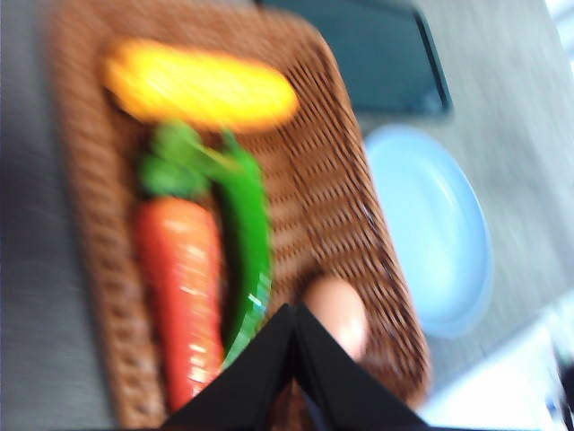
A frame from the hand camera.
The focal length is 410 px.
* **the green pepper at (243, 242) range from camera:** 10.2 inches.
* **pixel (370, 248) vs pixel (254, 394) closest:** Pixel (254, 394).
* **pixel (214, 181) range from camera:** 10.6 inches.
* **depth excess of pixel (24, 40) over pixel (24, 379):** 1.8 inches.
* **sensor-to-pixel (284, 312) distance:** 4.6 inches.
